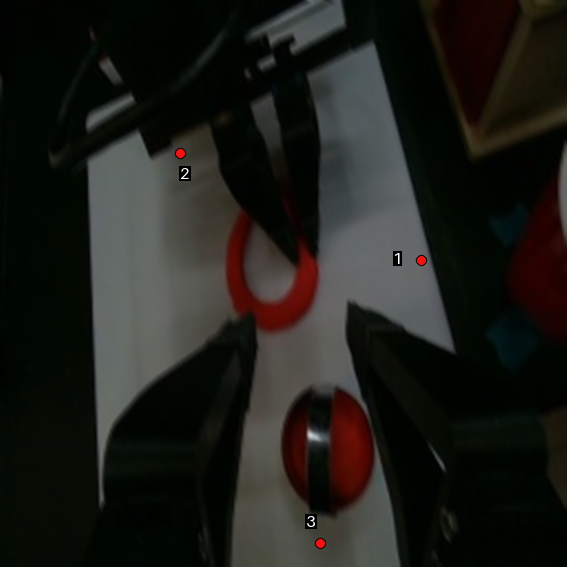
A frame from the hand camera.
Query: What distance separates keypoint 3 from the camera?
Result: About 209 millimeters.
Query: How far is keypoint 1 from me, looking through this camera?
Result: About 227 millimeters.
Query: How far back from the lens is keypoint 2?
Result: About 292 millimeters.
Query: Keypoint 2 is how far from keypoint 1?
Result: About 202 millimeters.
